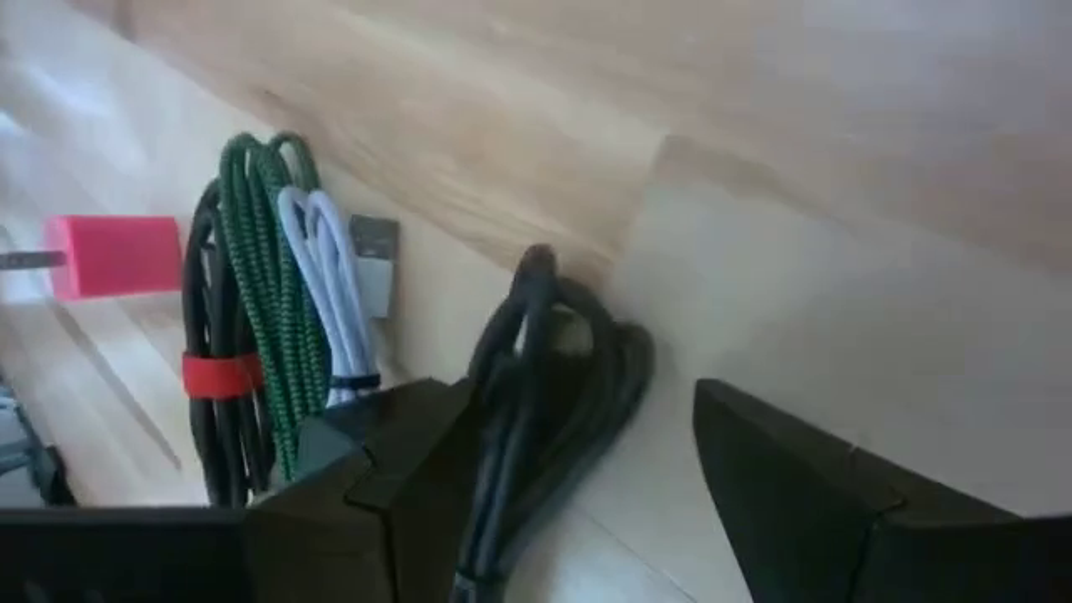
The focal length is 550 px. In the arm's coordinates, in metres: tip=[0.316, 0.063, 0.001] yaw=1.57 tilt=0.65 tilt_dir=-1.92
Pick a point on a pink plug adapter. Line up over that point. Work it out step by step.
Pink plug adapter: pixel (113, 257)
Where the gripper would land: (609, 388)
Offset right in the image ≈ -0.214 m
Offset up in the image ≈ 0.021 m
Image right, in the arm's axes = (cos(yaw), sin(yaw)) = (cos(1.57), sin(1.57)) = (0.001, 1.000)
Image up, in the arm's axes = (-sin(yaw), cos(yaw)) = (-1.000, 0.001)
Move = offset right × image right + offset up × image up = -0.214 × (0.001, 1.000) + 0.021 × (-1.000, 0.001) = (-0.021, -0.214) m
Goal = tip + move = (0.316, 0.063) + (-0.021, -0.214) = (0.295, -0.151) m
Distance to move = √((-0.021)² + (-0.214)²) = 0.215 m
Lined up before the move (within 0.02 m)? 0.215 ≥ 0.02, so no
